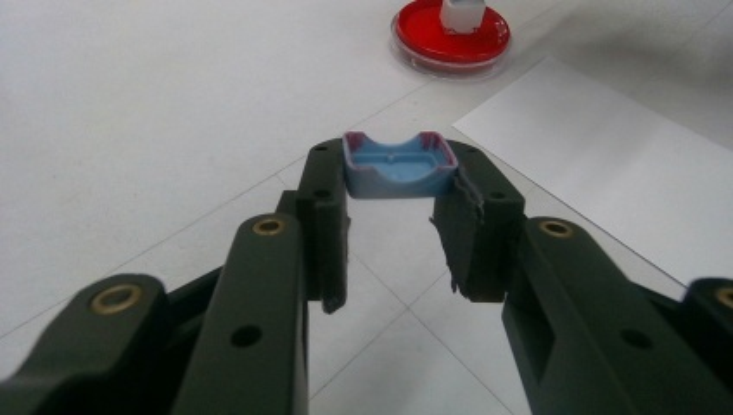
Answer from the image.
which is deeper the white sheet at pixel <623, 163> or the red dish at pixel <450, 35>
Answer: That would be the red dish.
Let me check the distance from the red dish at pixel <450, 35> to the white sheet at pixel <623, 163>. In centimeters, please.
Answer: Roughly 13.0 cm.
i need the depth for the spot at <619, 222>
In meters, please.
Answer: I'd estimate 0.179 m.
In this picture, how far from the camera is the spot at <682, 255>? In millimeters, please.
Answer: About 170 mm.
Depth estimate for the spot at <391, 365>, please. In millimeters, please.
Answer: Approximately 138 mm.
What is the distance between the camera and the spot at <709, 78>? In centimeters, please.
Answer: Depth: 25.0 cm.
